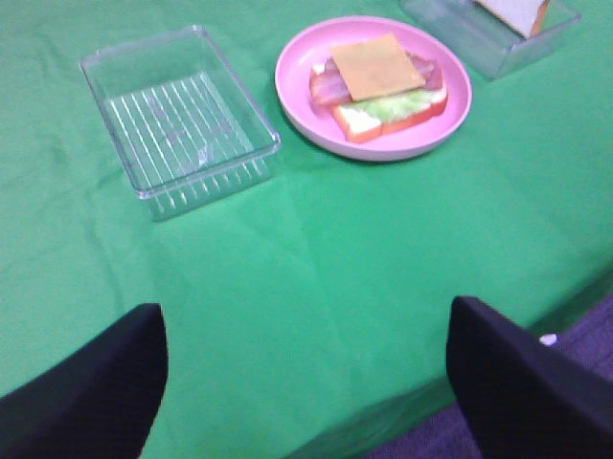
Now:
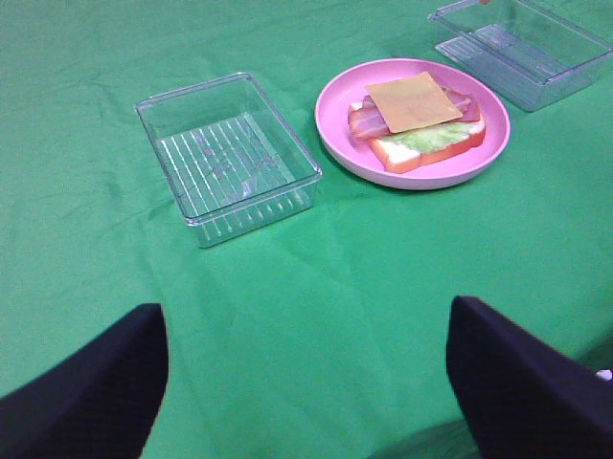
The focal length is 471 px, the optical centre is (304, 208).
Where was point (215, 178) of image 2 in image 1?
[169, 145]
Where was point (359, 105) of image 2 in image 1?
[321, 69]
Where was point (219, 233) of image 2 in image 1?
[174, 206]
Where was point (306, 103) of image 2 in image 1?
[265, 63]
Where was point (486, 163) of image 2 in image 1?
[446, 135]
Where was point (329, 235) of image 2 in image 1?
[288, 208]
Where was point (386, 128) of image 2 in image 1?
[348, 95]
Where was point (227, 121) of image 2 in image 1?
[182, 81]
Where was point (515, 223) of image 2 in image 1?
[472, 196]
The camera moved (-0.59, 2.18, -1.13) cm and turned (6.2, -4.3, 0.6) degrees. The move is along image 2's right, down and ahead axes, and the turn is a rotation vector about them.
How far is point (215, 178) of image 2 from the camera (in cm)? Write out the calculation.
In image 1: (169, 145)
Lens distortion: small
With the camera's turn undone = (169, 145) rotated by (-6.2, 4.3, -0.6) degrees = (207, 198)
Shift in y = 198 - 178 = 20 px
Pixels from centre = 198 - 208 = -10 px
Depth = (focal length * move down - pixels from centre * move ahead) / shift = (471 * 2.18 - (-10) * (-1.13)) / 20 = (1026.78 - 11.3) / 20 = 1015.48 / 20 = 50.8 cm
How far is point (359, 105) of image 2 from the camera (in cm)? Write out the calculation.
In image 1: (321, 69)
Lens distortion: small
With the camera's turn undone = (321, 69) rotated by (-6.2, 4.3, -0.6) degrees = (355, 122)
Shift in y = 122 - 105 = 17 px
Pixels from centre = 122 - 208 = -86 px
Depth = (focal length * move down - pixels from centre * move ahead) / shift = (471 * 2.18 - (-86) * (-1.13)) / 17 = (1026.78 - 97.18) / 17 = 929.6 / 17 = 54.7 cm
